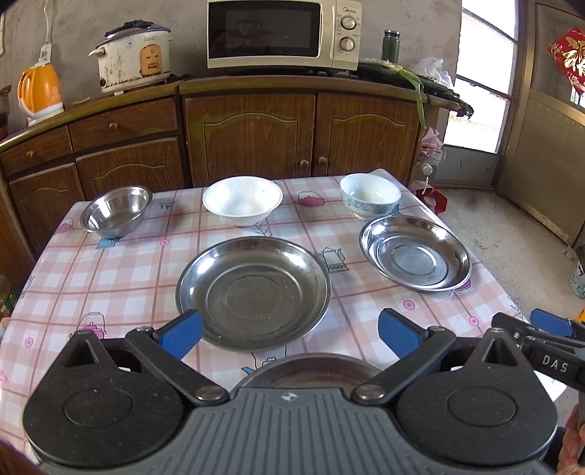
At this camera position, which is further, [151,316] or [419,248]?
[419,248]

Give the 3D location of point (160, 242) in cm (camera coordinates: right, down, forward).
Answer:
(-24.4, -1.2, 46.9)

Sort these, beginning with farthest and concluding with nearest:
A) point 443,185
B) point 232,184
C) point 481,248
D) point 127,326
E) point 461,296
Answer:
point 443,185 → point 481,248 → point 232,184 → point 461,296 → point 127,326

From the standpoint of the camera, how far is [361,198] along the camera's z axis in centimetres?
58.4

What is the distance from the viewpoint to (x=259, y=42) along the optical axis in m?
0.621

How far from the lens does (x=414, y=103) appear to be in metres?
0.732

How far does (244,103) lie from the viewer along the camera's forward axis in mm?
669

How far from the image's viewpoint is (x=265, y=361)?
0.307 m

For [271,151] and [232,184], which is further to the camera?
[271,151]

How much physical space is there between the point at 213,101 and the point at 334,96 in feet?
1.123

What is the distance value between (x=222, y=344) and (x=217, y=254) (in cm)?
16.7

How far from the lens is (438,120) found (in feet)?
4.156

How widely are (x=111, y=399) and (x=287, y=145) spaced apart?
0.800 m

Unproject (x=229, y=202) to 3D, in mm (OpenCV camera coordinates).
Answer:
(-128, -96, 546)

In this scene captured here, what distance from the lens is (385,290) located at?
40.2 cm

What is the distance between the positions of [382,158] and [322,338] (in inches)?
28.17

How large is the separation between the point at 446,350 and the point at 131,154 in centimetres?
86.8

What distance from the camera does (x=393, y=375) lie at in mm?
66

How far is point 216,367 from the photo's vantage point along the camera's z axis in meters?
0.298

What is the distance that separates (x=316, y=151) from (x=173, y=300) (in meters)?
0.618

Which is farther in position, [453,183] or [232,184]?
[453,183]

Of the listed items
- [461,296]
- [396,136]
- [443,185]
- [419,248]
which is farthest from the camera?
[443,185]

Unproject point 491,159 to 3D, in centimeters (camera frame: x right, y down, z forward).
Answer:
(165.6, -74.2, 172.8)
